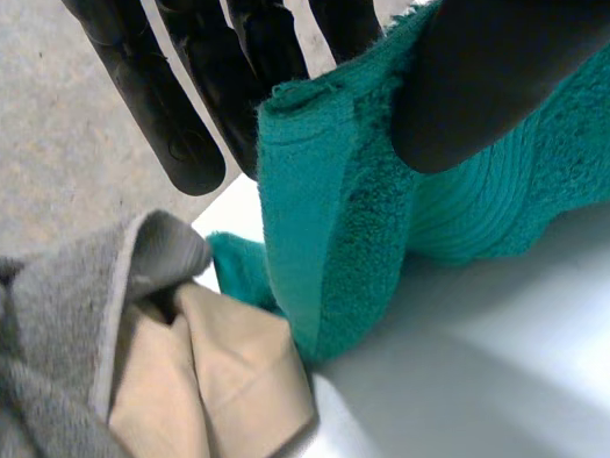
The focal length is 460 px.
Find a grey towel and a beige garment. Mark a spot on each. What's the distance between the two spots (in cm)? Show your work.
Grey towel: pixel (31, 322), depth ≈ 22.1 cm
Beige garment: pixel (213, 386), depth ≈ 23.2 cm
Difference in the image plane ≈ 9.4 cm
Depth difference = 23.2 − 22.1 = 1.1 cm
Total distance = √(difference in the image plane² + depth difference²) = √(9.4² + 1.1²) = 9.5 cm
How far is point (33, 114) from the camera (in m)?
0.623
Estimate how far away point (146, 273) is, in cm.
28.0
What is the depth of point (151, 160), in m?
0.697
